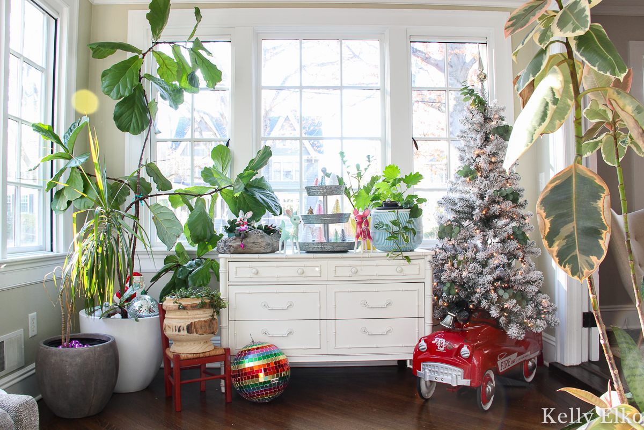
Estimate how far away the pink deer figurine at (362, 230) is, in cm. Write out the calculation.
Opposite edges: (362, 211), (363, 252)
Actual size ~ 23.7 cm
Apparent size = sqrt((363 - 362)**2 + (252 - 211)**2) = 41 px
Focal length ~ 380 px
Depth = focal length * actual size / apparent size = 380 * 23.7 / 41 = 219.7 cm
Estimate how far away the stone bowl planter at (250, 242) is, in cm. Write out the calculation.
Opposite edges: (217, 242), (279, 240)
Actual size ~ 35.9 cm
Apparent size = sqrt((279 - 217)**2 + (242 - 240)**2) = 62 px
Depth = focal length * actual size / apparent size = 380 * 35.9 / 62 = 220.0 cm
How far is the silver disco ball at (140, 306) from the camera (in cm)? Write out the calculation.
Opposite edges: (126, 308), (158, 308)
Actual size ~ 17.9 cm
Apparent size = 158 - 126 = 32 px
Depth = focal length * actual size / apparent size = 380 * 17.9 / 32 = 212.6 cm
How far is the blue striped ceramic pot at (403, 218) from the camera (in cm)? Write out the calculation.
Opposite edges: (370, 229), (422, 229)
Actual size ~ 31.4 cm
Apparent size = 422 - 370 = 52 px
Depth = focal length * actual size / apparent size = 380 * 31.4 / 52 = 229.5 cm
